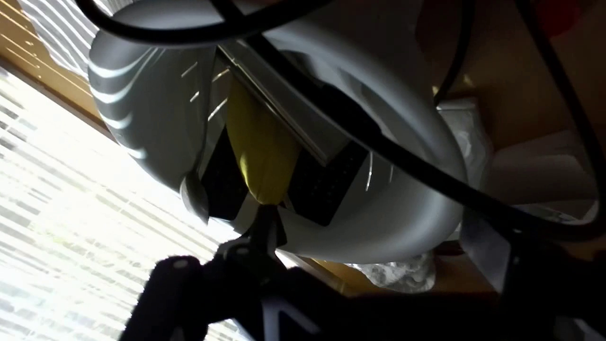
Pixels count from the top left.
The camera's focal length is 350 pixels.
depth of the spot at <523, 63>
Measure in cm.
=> 28 cm.
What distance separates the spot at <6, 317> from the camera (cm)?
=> 54 cm.
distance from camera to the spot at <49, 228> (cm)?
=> 57 cm.
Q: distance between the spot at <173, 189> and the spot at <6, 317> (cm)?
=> 46 cm.
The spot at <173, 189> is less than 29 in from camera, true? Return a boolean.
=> True
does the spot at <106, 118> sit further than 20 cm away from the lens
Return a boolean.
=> True
